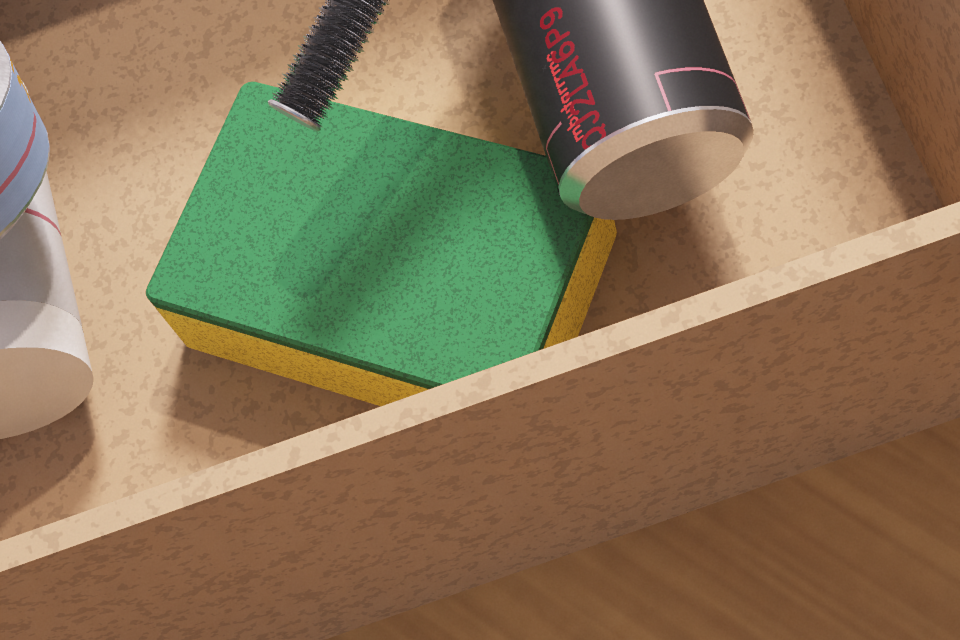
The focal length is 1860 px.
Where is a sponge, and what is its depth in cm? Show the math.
Location: (373, 252)
Opposite edges: (189, 197), (584, 318)
Apparent size = √((584 - 189)² + (318 - 197)²) = 413 px
Real size ≈ 11.8 cm
Distance from the camera = focal length · real size / apparent size = 1860 · 11.8 / 413 = 53.1 cm
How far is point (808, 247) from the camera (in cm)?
53.0
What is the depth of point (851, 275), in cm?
40.1
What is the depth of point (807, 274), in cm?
40.0
